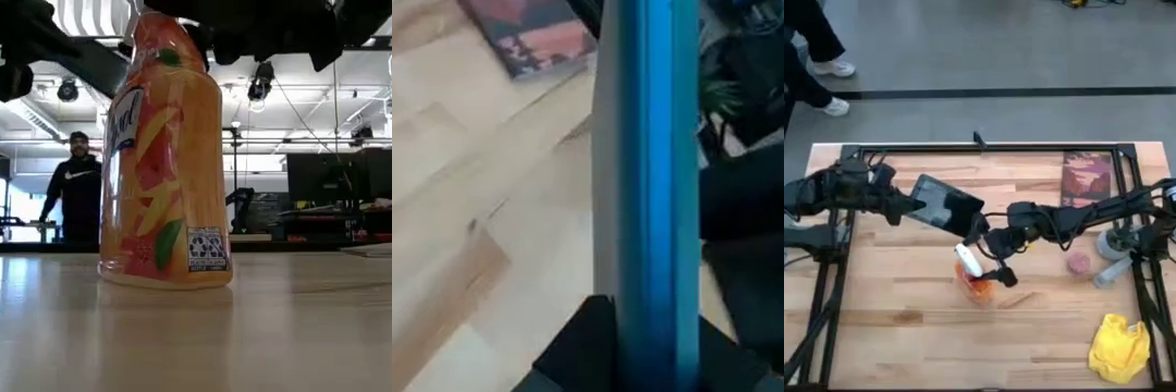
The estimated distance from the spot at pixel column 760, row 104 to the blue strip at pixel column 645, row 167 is twenty-four inches.
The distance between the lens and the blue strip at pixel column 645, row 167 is three inches.
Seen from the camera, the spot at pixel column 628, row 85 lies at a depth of three inches.
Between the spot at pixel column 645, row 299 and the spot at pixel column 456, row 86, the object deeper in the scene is the spot at pixel column 456, row 86.
